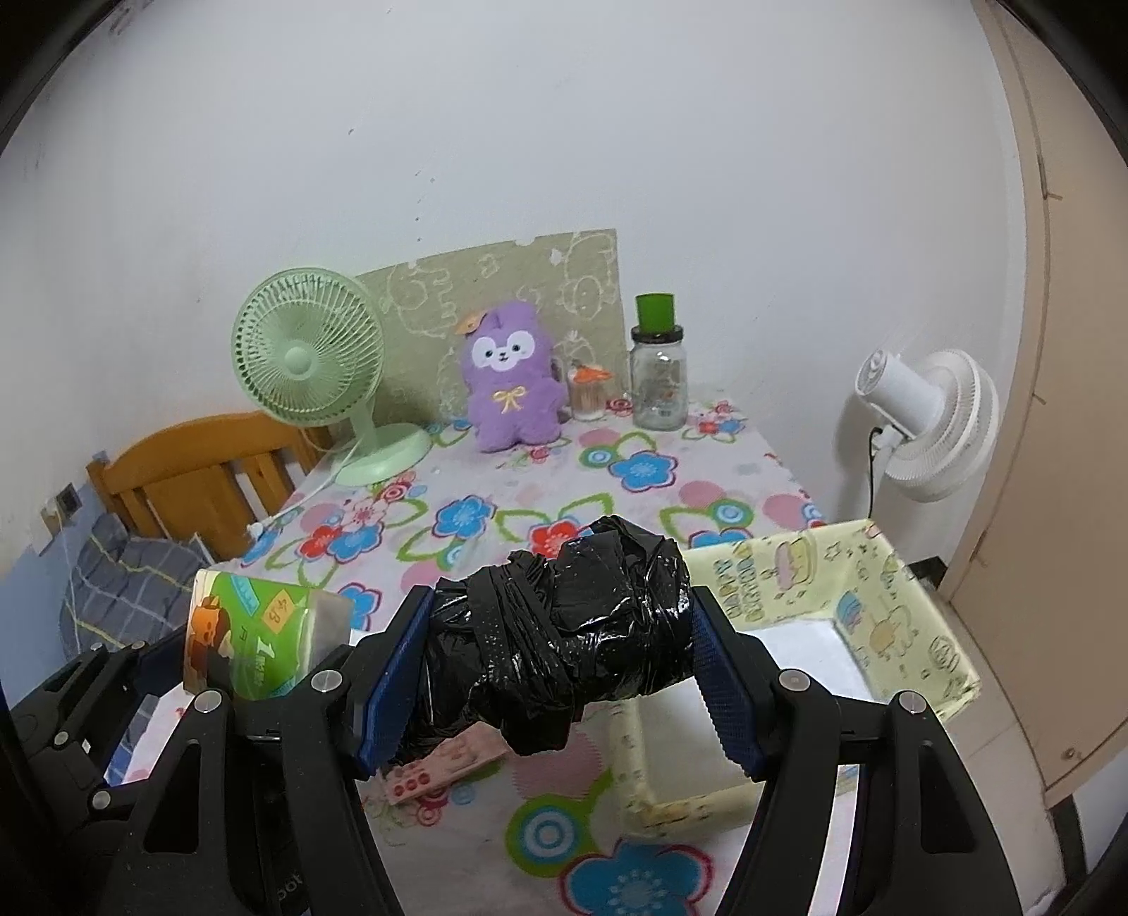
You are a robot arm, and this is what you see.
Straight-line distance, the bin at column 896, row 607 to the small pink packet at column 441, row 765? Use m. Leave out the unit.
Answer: 0.311
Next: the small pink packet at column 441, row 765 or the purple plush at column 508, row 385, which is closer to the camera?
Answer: small pink packet
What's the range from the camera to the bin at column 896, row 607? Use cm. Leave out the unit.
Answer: 20.6
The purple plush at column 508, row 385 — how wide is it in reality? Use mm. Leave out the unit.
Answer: 127
